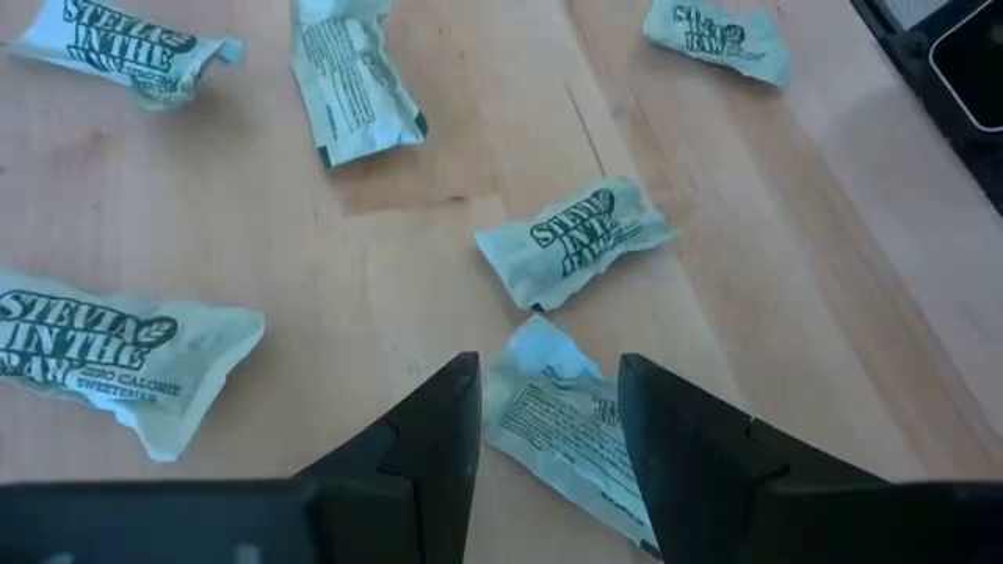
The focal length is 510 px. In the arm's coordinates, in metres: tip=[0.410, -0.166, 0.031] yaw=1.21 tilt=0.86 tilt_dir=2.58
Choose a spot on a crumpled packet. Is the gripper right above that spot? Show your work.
Crumpled packet: at (552, 411)
Spot straight below the gripper: (539, 388)
Gap right in the image ≈ 0.003 m
Gap up in the image ≈ -0.005 m
Image right, in the arm's axes = (cos(yaw), sin(yaw)) = (cos(1.21), sin(1.21)) = (0.353, 0.936)
Image up, in the arm's axes = (-sin(yaw), cos(yaw)) = (-0.936, 0.353)
Move = gap right · image right + gap up · image up = 0.003 · (0.353, 0.936) + (-0.005) · (-0.936, 0.353) = (0.006, 0.001) m
New position = tip + move = (0.410, -0.166) + (0.006, 0.001) = (0.416, -0.165) m
Distance to move = √(0.006² + 0.001²) = 0.006 m
Lined up (within 0.02 m)? 0.006 < 0.02, so yes
